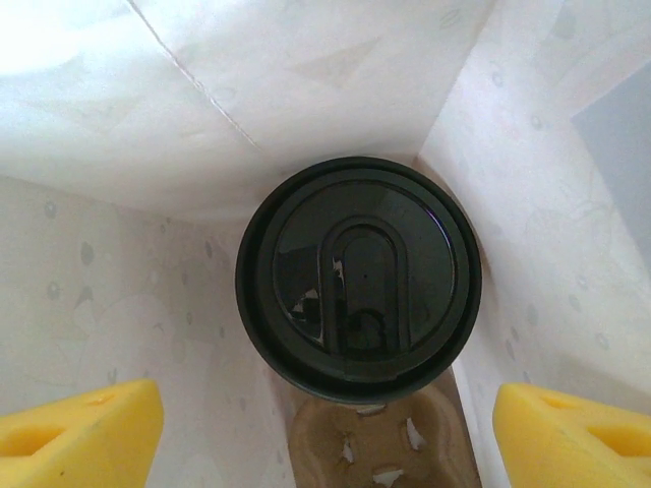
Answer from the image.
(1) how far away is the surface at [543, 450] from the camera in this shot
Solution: About 2.9 in.
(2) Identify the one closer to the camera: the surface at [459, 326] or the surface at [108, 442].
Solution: The surface at [108, 442].
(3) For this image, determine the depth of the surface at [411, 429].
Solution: About 10.8 in.
